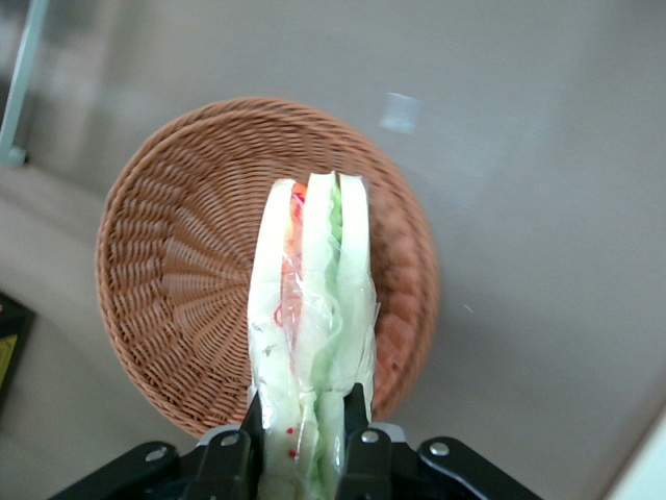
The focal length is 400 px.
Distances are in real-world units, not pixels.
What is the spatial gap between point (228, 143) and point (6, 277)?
316 millimetres

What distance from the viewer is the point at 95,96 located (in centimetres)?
39.6

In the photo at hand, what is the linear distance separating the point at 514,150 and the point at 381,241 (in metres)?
0.131

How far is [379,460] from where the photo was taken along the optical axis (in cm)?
9.2

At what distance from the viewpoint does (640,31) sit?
0.302 meters

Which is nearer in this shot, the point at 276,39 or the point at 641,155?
the point at 641,155

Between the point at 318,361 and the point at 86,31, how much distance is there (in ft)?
1.422

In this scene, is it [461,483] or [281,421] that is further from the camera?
[281,421]

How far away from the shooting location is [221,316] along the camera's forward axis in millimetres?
381

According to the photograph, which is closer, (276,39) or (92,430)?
(276,39)

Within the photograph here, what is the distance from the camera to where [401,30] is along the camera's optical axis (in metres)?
0.334

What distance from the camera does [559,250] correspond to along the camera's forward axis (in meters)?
0.329

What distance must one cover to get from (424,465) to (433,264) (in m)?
0.209

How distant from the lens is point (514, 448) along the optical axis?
35.4 centimetres

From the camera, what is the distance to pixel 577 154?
0.319m

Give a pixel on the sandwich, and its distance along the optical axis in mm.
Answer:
(309, 333), 131 mm

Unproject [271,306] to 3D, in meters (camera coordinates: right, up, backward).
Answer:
(-0.022, -0.017, -0.136)

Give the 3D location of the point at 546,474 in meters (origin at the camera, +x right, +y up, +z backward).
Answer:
(0.184, -0.191, -0.351)

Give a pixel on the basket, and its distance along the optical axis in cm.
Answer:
(176, 302), 39.0 cm
